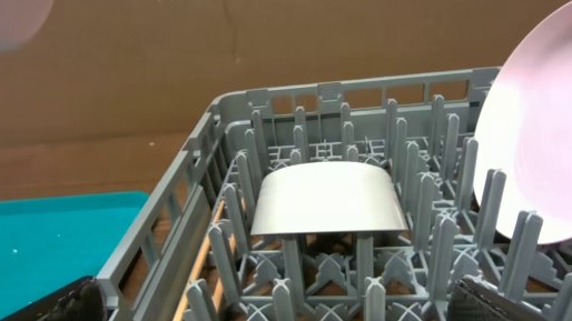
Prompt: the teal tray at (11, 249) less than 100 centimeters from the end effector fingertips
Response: yes

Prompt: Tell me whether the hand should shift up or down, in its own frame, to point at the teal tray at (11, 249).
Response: down

